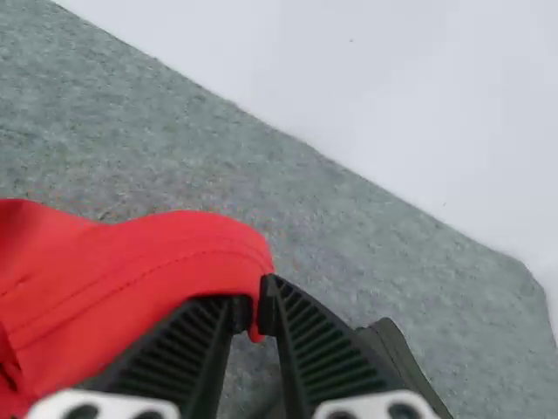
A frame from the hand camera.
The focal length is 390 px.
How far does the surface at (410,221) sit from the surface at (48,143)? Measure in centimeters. 36.4
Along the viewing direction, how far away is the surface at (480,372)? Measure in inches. 14.5
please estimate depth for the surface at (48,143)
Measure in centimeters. 29.3
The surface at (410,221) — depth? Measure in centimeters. 45.6
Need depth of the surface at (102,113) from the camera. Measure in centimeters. 33.2
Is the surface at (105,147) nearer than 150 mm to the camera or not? No.
